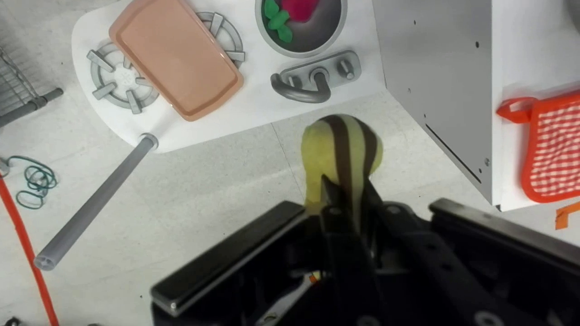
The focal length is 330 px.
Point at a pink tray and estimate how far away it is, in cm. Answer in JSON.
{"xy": [178, 61], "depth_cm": 62.2}
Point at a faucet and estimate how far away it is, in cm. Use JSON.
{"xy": [321, 82], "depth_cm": 59.8}
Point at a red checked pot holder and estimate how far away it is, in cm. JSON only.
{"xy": [559, 150], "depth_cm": 29.0}
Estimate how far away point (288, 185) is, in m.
1.336
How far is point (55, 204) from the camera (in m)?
1.420
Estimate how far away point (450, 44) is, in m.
0.324
